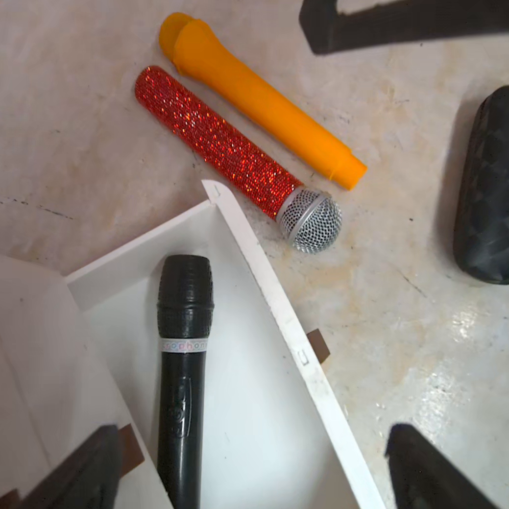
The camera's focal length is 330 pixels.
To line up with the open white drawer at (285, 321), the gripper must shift right.
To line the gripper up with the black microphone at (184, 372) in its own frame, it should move 0.050 meters left and 0.093 meters down.
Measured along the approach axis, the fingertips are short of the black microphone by 0.118 meters.
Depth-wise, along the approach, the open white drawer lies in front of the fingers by 0.110 meters.
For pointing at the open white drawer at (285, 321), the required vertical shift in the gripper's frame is down.
